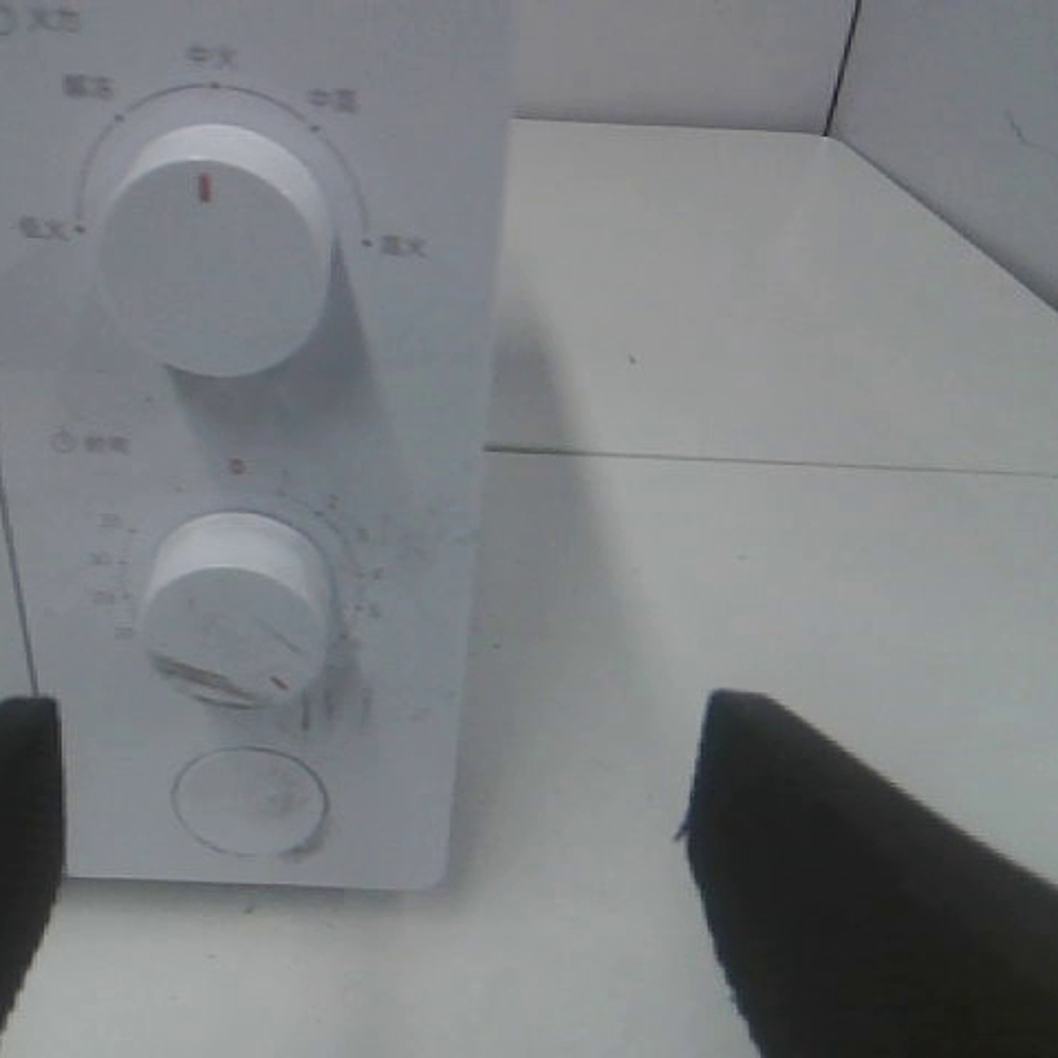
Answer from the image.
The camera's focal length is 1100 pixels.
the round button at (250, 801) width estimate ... 3.6 cm
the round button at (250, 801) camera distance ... 26.0 cm
